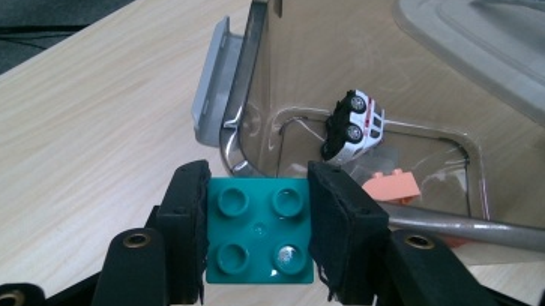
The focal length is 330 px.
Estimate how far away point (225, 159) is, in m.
0.163
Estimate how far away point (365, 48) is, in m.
0.353
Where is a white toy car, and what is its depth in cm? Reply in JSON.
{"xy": [355, 123], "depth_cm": 26.0}
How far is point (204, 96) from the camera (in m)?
0.189
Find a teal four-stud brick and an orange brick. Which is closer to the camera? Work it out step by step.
Teal four-stud brick: pixel (258, 231), depth ≈ 10.4 cm
Orange brick: pixel (392, 186), depth ≈ 25.2 cm
Compare the depths: 10.4 < 25.2
Closer to the camera: teal four-stud brick
